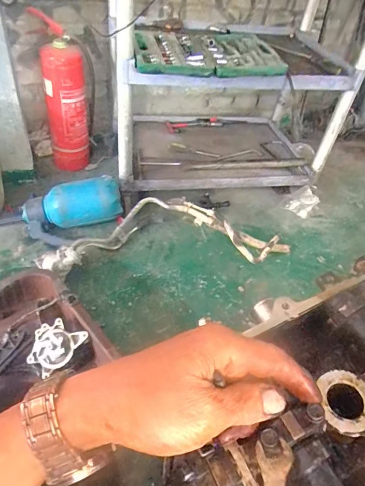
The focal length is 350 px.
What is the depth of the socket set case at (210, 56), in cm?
96.5
